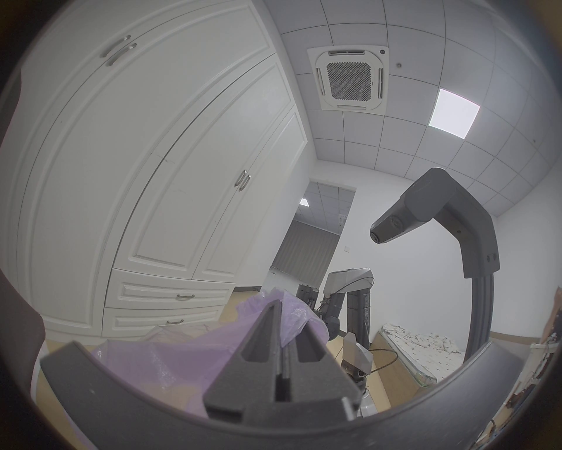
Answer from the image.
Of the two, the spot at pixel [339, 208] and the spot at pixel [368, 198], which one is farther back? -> The more distant is the spot at pixel [339, 208].
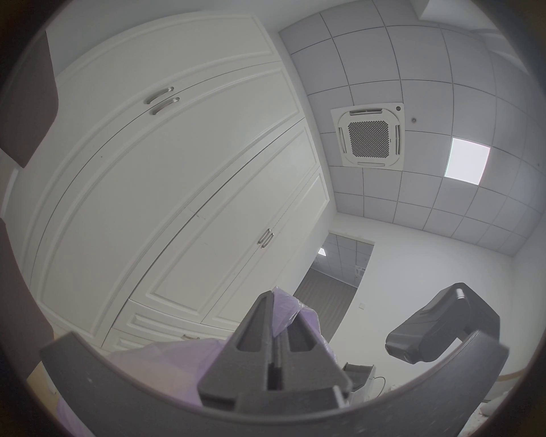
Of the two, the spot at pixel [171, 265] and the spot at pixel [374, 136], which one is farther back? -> The more distant is the spot at pixel [374, 136].
